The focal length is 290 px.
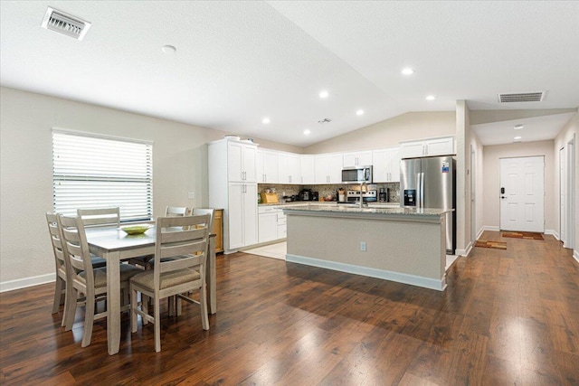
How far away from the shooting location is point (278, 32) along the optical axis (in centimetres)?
309

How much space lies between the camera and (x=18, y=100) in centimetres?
355

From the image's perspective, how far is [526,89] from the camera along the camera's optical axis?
13.2ft

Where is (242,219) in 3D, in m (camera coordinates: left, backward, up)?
(0.90, -5.66, -0.51)

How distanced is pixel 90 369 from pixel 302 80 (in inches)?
157

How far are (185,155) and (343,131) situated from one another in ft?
12.5

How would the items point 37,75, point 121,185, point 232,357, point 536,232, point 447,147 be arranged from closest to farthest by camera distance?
point 232,357
point 37,75
point 121,185
point 447,147
point 536,232

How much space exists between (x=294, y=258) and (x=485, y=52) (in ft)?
11.9

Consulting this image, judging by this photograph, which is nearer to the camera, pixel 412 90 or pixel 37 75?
pixel 37 75

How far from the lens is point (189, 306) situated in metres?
3.04

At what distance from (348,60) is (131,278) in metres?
3.38

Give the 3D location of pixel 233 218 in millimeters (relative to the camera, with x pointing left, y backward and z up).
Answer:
(1044, -5473, -475)

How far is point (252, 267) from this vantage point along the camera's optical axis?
4527 mm

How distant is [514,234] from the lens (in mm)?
7395

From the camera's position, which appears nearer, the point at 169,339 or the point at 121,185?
the point at 169,339

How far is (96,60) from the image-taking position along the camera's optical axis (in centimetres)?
310

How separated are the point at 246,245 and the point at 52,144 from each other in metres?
3.41

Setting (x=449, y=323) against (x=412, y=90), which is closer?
(x=449, y=323)

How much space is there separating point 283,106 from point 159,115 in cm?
207

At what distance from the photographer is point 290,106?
5195 millimetres

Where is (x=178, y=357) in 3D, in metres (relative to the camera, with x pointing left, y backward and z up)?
(0.79, -2.08, -1.17)

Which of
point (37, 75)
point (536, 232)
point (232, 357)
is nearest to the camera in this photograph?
point (232, 357)

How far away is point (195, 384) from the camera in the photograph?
1.78m
